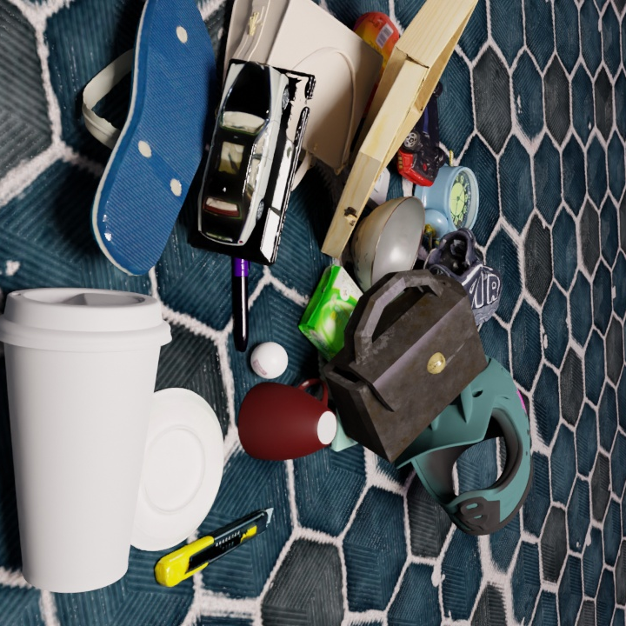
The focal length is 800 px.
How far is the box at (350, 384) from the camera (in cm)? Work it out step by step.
Edge pixels: (362, 295), (384, 458)
Actual span across the line of sight ≈ 20.6 cm
Apparent span = √((384 - 362)² + (458 - 295)²) = 164 px
Depth = focal length × actual span / apparent span = 800 × 20.6 / 164 = 100.5 cm
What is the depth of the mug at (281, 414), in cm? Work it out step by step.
Edge pixels: (237, 419), (336, 419)
Actual span across the line of sight ≈ 11.0 cm
Apparent span = 336 - 237 = 99 px
Depth = focal length × actual span / apparent span = 800 × 11.0 / 99 = 88.9 cm
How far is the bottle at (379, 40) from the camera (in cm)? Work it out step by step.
Edge pixels: (357, 18), (389, 58)
Actual span across the line of sight ≈ 6.5 cm
Apparent span = √((389 - 357)² + (58 - 18)²) = 51 px
Depth = focal length × actual span / apparent span = 800 × 6.5 / 51 = 102.0 cm
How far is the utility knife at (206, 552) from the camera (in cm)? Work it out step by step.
Edge pixels: (155, 579), (272, 507)
Actual span across the line of sight ≈ 14.3 cm
Apparent span = √((272 - 155)² + (579 - 507)²) = 137 px
Depth = focal length × actual span / apparent span = 800 × 14.3 / 137 = 83.5 cm
